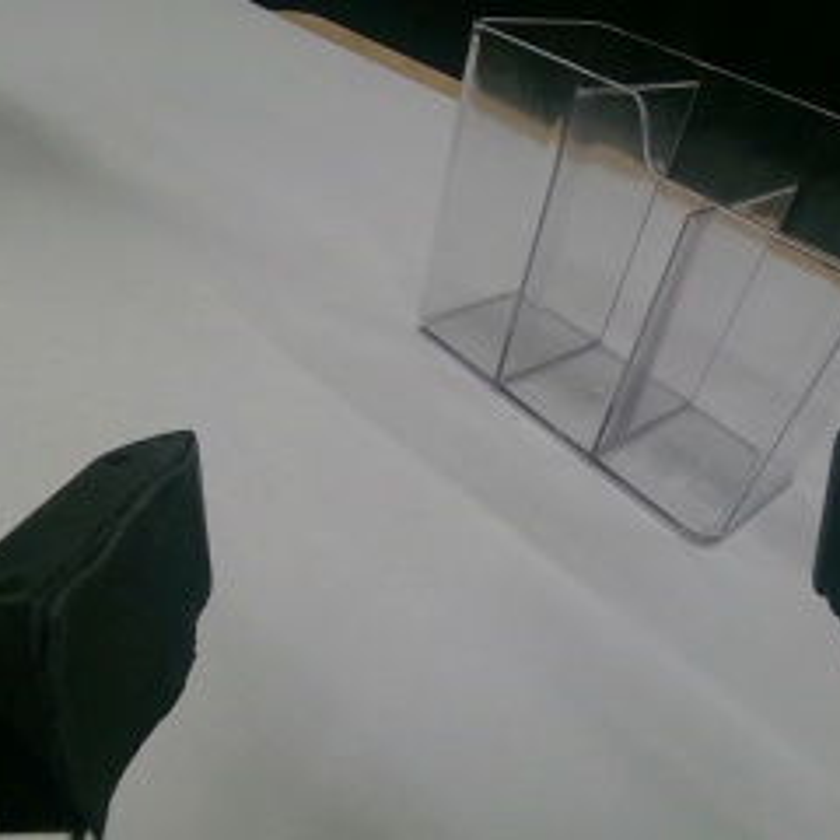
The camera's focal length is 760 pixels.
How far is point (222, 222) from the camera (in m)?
0.308
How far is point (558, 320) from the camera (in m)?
0.222
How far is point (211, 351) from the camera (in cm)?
23.9
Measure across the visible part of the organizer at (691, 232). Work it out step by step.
True span: about 12.0 cm
Edges: (590, 461), (741, 77)
Span in pixels = sqrt((741 - 590)^2 + (461 - 77)^2) = 413 px
